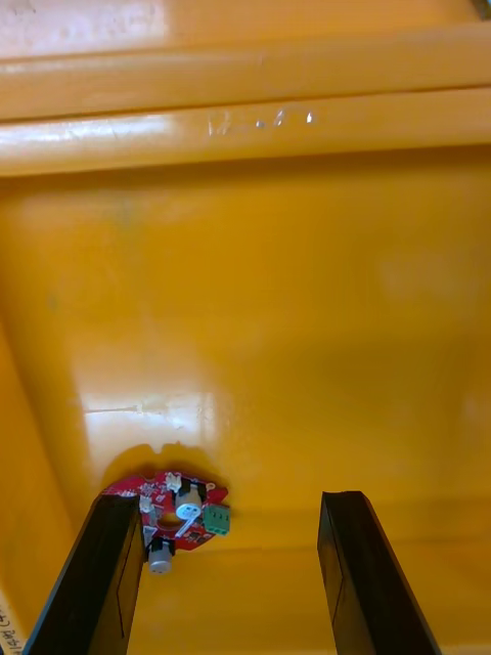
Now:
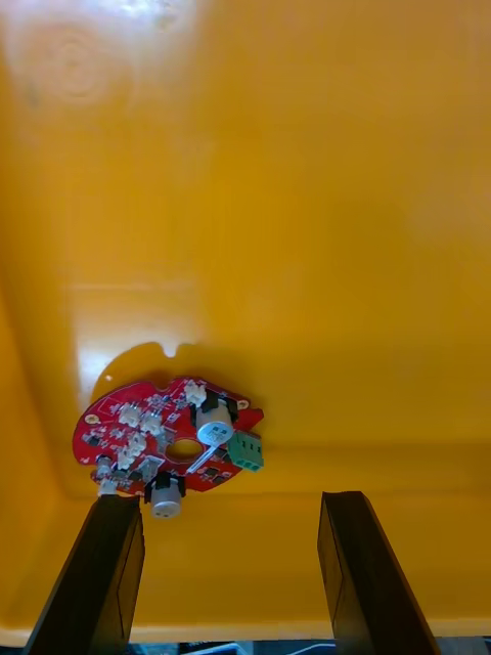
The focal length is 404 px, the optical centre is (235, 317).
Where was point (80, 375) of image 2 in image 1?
[92, 469]
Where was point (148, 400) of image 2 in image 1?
[140, 488]
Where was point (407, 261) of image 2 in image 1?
[315, 383]
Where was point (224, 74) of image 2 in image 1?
[174, 284]
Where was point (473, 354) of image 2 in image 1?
[379, 441]
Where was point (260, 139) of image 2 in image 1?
[201, 318]
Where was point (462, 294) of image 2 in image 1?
[360, 401]
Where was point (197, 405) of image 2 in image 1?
[175, 491]
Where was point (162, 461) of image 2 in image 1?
[155, 529]
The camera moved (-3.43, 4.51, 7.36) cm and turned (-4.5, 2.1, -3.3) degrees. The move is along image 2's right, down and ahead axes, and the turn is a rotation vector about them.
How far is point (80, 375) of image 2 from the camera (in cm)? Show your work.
Match in image 1: (92, 469)
Lens distortion: small
Corrected for the turn = (92, 469) rotated by (4.5, -2.1, 3.3) degrees = (71, 427)
Parallax in y = 427 - 375 = 52 px
Pixels from centre = 427 - 317 = 110 px
Depth = (focal length · move down - pixels from centre · move ahead) / parallax = (404 · 4.51 - 110 · 7.36) / 52 = (1822.04 - 809.6) / 52 = 1012.44 / 52 = 19.5 cm
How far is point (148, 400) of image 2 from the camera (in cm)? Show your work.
Match in image 1: (140, 488)
Lens distortion: small
Corrected for the turn = (140, 488) rotated by (4.5, -2.1, 3.3) degrees = (119, 447)
Parallax in y = 447 - 400 = 47 px
Pixels from centre = 447 - 317 = 130 px
Depth = (focal length · move down - pixels from centre · move ahead) / parallax = (404 · 4.51 - 130 · 7.36) / 47 = (1822.04 - 956.8) / 47 = 865.24 / 47 = 18.4 cm
